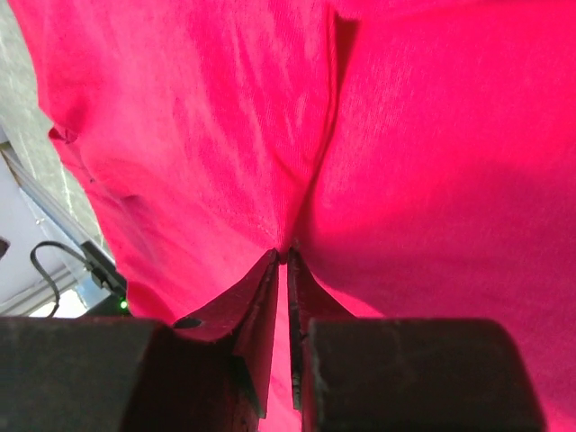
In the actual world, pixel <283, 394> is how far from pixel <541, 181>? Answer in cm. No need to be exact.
24 centimetres.
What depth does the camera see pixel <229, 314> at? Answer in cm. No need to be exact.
8 centimetres.
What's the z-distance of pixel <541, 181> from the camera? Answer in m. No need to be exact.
0.08 metres.
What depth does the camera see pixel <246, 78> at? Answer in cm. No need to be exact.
11 centimetres.
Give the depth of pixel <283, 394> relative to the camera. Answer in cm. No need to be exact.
26 centimetres.
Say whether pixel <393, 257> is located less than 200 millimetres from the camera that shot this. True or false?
True.
